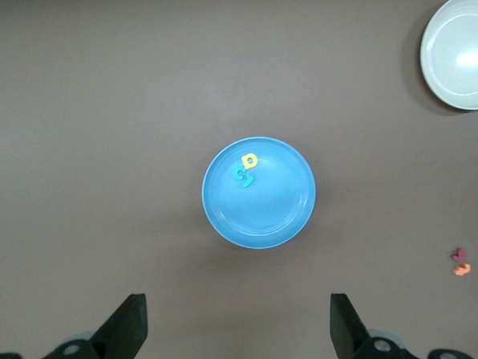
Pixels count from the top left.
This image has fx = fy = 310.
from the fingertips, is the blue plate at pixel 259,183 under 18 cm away no
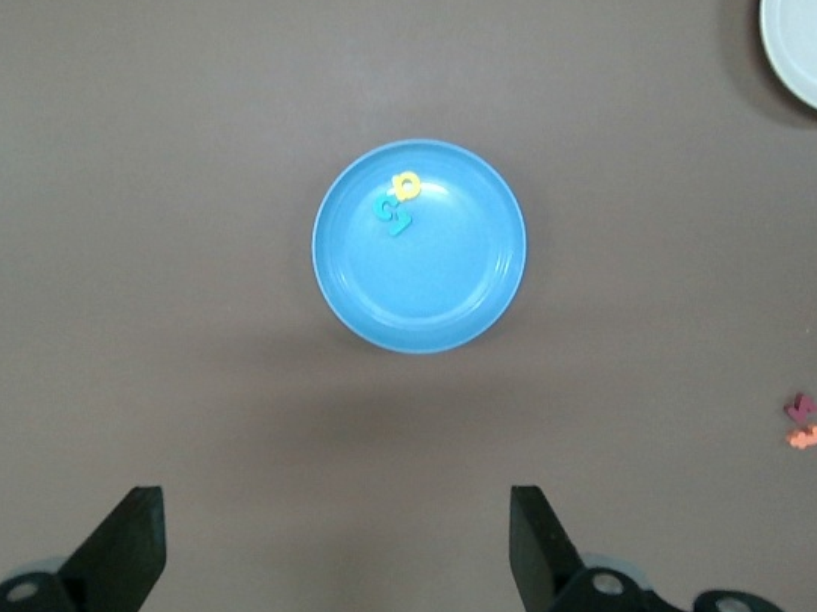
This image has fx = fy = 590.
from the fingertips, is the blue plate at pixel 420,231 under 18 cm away no
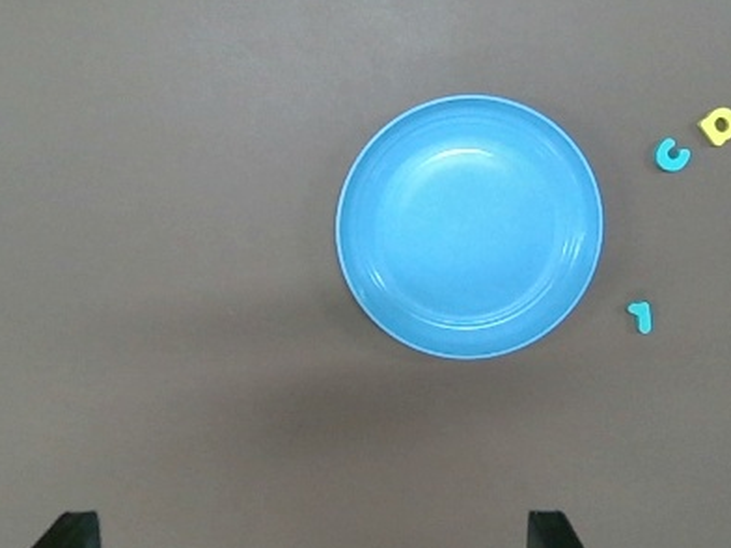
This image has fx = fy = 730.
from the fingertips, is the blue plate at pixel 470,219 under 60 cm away yes
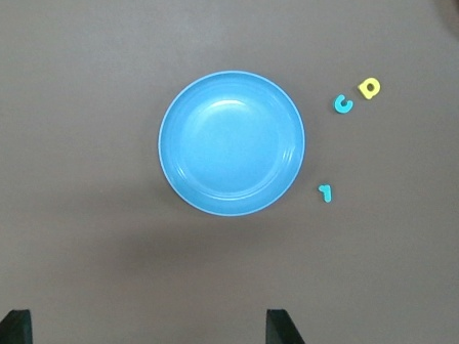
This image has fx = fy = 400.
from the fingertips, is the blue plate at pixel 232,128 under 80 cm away yes
